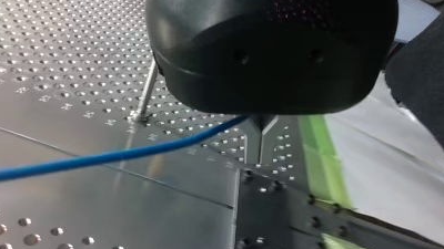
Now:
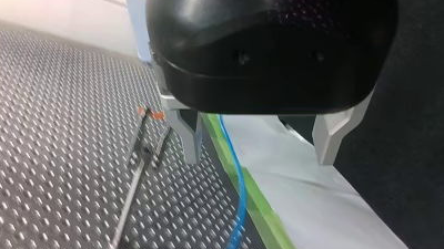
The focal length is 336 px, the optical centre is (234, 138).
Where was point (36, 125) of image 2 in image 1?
[119, 15]
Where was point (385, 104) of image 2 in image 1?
out of view
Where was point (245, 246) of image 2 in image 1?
[283, 169]
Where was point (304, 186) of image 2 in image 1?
[393, 152]
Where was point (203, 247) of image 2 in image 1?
[232, 151]
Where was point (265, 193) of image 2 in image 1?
[336, 139]
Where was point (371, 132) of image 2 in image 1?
out of view
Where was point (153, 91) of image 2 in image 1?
hidden
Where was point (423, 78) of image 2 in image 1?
out of view
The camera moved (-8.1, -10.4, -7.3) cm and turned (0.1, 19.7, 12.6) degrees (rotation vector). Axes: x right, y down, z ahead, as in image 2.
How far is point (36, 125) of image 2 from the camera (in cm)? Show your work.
Match in image 1: (119, 15)
Lens distortion: small
Without the rotation = (119, 15) rotated by (-0.1, -19.7, -12.6) degrees = (-66, 37)
Parallax in x = -66 − 36 = -102 px
Pixels from centre = -66 − 234 = -300 px
Depth = (focal length × move right − pixels from centre × move ahead) / parallax = (336 × (-8.1) − (-300) × (-7.3)) / (-102) = (-2721.6 − 2190) / (-102) = -4911.6 / (-102) = 48.2 cm
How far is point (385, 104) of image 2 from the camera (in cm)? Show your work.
Match in image 1: out of view, so can't triangulate
Depth by eye ≈ 77.3 cm
